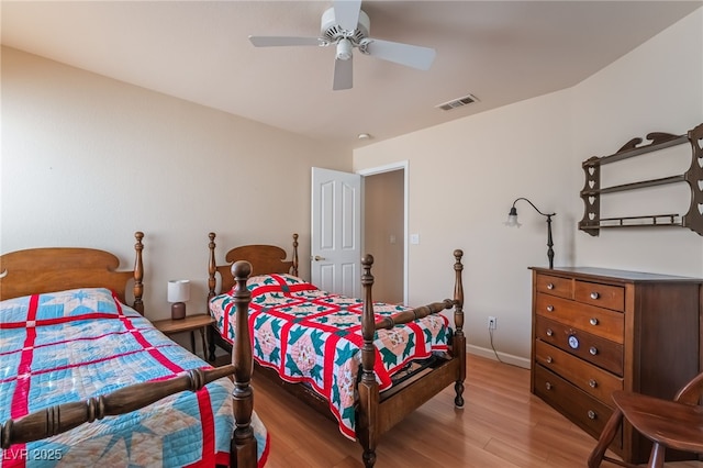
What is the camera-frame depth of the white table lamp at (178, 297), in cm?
275.4
